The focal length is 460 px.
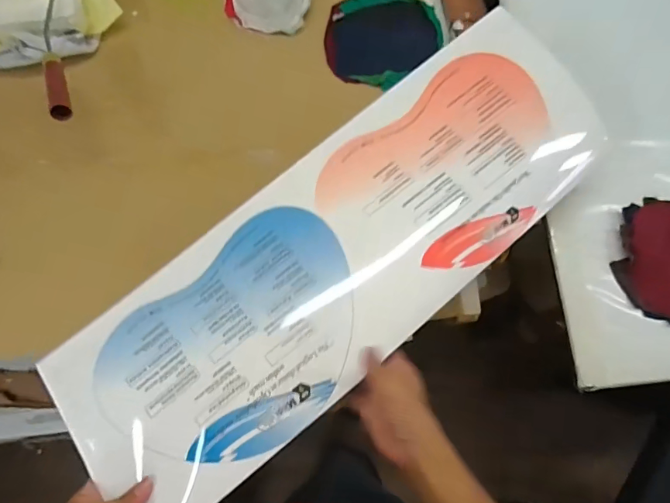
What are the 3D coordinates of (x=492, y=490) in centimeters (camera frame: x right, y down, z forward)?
(45.1, 68.6, 127.5)

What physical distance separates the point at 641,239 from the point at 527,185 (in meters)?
0.246

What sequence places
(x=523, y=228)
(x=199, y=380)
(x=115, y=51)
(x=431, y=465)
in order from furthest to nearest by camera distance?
(x=115, y=51)
(x=523, y=228)
(x=199, y=380)
(x=431, y=465)

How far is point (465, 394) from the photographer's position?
1.301m

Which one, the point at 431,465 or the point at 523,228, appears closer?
the point at 431,465

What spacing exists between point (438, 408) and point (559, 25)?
1017 millimetres

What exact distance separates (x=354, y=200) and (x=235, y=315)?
0.183m

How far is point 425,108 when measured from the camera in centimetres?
54.7

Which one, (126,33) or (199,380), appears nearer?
(199,380)

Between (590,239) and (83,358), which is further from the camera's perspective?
(590,239)

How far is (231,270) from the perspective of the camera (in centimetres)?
51.4

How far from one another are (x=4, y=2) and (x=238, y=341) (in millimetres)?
639

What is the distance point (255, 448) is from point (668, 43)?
0.849m

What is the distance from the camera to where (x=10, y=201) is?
0.659 metres

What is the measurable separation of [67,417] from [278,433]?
0.232 m

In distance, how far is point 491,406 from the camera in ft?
4.171

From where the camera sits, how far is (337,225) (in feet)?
1.691

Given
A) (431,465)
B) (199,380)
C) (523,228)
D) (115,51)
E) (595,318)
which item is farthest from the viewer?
(115,51)

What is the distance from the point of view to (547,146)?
0.532m

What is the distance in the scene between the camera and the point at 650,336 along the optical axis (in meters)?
0.606

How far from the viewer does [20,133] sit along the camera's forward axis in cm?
68.0

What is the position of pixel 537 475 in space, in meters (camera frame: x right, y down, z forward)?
(0.551, 0.607, 1.204)

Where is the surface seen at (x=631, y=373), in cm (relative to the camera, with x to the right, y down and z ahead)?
(40.1, 16.6, 59.9)
